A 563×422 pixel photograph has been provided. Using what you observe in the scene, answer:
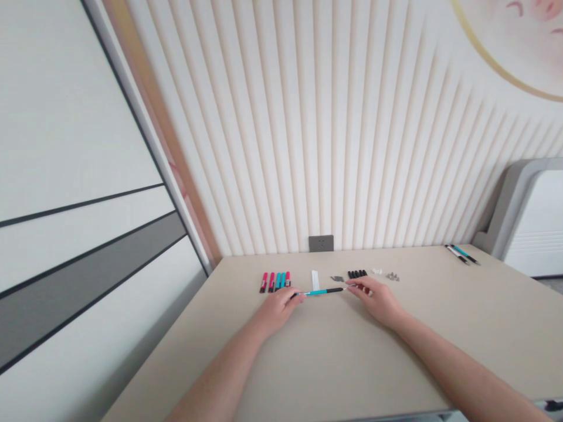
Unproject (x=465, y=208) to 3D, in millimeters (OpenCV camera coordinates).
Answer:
(646, -9, 544)

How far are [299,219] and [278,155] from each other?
26.8 centimetres

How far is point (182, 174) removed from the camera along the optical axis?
57.0 cm

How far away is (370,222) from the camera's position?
60.7 centimetres

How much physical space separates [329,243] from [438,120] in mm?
583

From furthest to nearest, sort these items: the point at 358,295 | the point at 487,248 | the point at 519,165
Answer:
the point at 487,248, the point at 519,165, the point at 358,295

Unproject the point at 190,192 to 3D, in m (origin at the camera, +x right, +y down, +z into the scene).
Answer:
(-0.258, -0.070, 0.603)

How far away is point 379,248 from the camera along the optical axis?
65.6 cm

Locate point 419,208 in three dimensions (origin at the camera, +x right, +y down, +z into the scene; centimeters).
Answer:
(47.6, -0.8, 56.4)

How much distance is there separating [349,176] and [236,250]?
0.516 m

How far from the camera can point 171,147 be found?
53.0cm

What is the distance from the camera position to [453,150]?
453 millimetres

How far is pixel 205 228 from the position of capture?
67.1cm

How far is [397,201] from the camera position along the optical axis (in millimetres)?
555

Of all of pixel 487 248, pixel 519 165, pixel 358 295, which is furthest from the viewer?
pixel 487 248

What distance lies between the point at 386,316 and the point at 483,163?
64.2cm

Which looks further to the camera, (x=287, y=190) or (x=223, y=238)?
(x=223, y=238)

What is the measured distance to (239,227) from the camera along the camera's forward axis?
0.656m

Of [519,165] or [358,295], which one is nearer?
[358,295]

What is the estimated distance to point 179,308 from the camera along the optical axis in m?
0.580

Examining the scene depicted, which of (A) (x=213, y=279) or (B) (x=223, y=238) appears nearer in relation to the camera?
(A) (x=213, y=279)

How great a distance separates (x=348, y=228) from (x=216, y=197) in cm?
44.4

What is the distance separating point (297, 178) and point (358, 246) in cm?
40.4
